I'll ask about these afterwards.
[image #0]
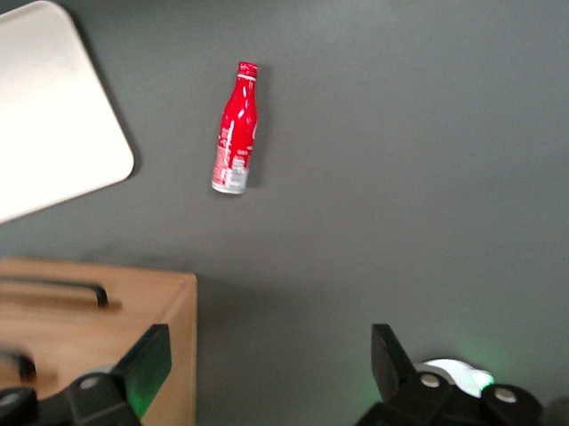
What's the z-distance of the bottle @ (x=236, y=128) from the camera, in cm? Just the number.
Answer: 48.7
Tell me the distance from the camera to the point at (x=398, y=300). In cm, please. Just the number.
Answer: 60.9
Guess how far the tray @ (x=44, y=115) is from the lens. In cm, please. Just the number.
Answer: 51.4
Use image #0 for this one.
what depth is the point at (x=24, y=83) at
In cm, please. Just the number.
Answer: 50.2
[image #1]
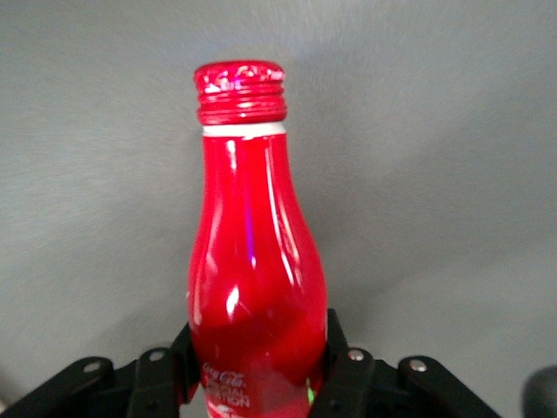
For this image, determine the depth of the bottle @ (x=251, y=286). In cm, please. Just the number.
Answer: 10.4
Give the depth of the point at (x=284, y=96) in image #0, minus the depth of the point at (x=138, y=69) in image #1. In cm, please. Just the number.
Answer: 36.7
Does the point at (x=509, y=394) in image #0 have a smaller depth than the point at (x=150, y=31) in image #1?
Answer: Yes
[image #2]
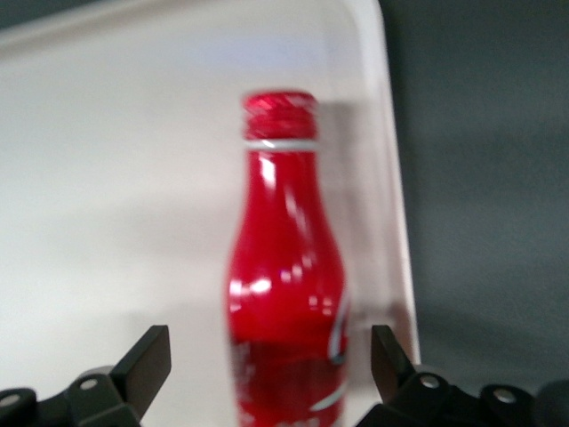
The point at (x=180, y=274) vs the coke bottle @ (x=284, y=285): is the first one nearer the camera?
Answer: No
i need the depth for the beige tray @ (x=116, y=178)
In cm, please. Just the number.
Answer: 18.2
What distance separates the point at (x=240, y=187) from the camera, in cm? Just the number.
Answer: 16.9
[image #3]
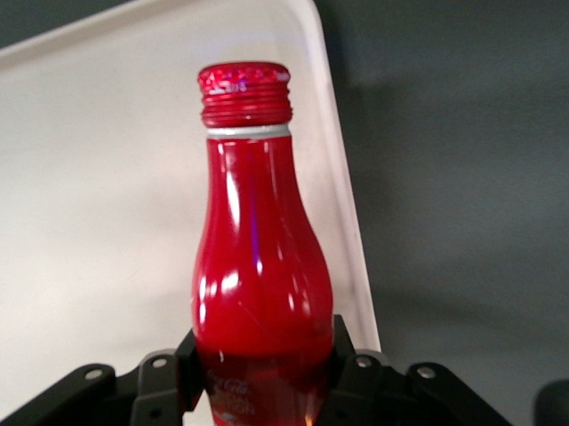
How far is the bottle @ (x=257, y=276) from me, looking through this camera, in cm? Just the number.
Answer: 10.3
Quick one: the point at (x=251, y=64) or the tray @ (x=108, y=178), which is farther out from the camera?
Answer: tray @ (x=108, y=178)
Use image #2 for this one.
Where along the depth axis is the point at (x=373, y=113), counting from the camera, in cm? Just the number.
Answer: 15.3
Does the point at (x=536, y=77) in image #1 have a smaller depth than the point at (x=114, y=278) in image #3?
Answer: Yes
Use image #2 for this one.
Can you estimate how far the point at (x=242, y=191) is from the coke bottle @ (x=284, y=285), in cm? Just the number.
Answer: 5.6
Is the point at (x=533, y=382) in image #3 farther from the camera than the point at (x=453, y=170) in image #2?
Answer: Yes
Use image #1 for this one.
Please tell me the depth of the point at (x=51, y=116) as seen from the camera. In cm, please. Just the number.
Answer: 14.9
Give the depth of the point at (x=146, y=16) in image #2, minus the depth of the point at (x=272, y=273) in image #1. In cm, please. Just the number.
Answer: 6.3
